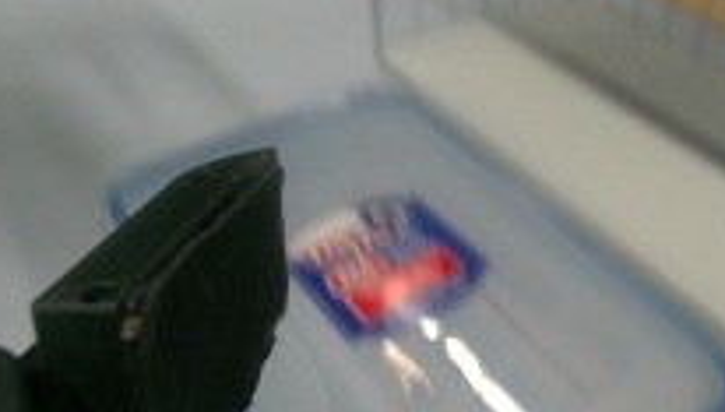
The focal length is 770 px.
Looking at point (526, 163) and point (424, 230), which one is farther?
point (526, 163)

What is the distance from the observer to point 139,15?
51.6cm

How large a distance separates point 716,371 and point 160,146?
295 millimetres

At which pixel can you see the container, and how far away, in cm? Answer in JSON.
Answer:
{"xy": [431, 346], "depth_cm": 21.0}

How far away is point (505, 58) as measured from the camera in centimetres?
43.7

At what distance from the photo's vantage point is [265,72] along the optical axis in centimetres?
45.9

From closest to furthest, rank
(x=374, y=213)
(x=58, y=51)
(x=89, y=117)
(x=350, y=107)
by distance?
(x=374, y=213)
(x=350, y=107)
(x=89, y=117)
(x=58, y=51)

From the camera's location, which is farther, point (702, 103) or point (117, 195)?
point (702, 103)

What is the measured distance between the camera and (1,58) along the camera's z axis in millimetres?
478

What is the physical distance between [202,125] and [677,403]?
29.5cm

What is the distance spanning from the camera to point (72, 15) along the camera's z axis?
0.518 metres

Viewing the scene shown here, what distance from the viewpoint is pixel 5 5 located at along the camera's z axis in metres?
0.531

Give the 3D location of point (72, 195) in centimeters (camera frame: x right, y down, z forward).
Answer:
(-13.1, -0.6, 38.1)

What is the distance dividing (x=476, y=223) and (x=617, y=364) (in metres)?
0.066

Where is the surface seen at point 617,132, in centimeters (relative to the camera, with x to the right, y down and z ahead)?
(13.0, -3.8, 37.5)

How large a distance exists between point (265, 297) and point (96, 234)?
284 millimetres

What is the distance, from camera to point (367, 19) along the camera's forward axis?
503 mm

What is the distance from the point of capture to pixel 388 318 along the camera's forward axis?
0.717ft
